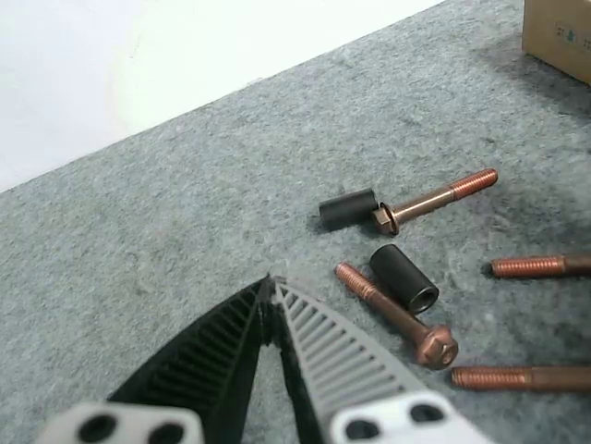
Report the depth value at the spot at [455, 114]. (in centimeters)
I'd say 29.3cm.

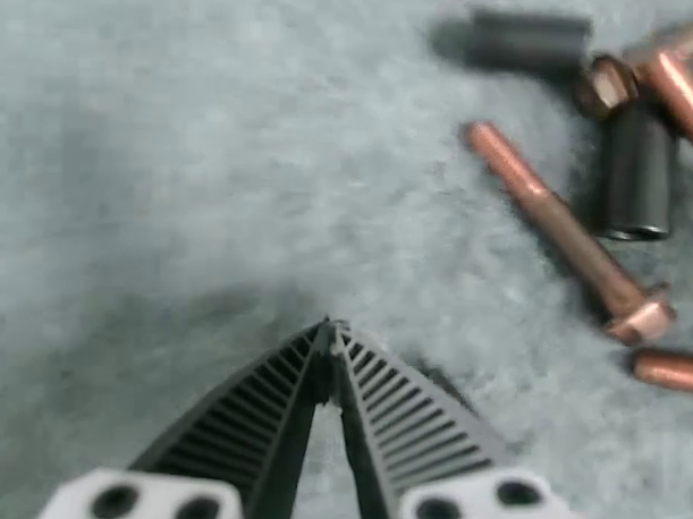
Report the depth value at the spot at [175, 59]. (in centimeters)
I'd say 19.0cm.

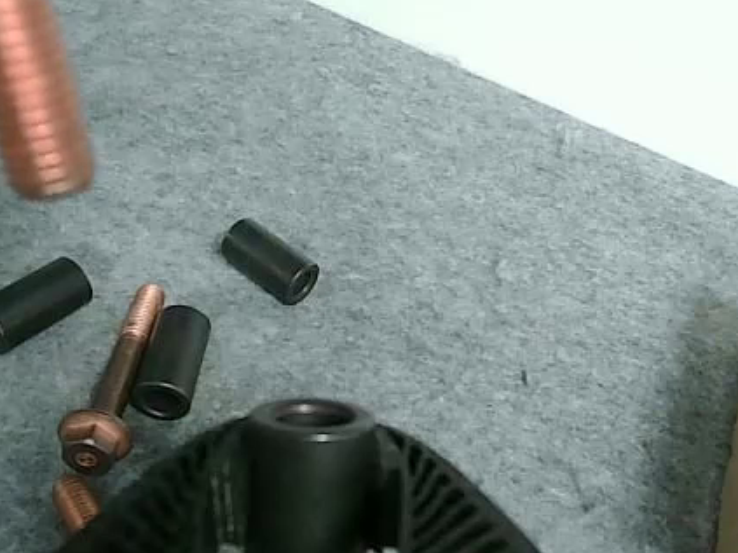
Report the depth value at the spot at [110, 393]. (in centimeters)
I'd say 22.8cm.

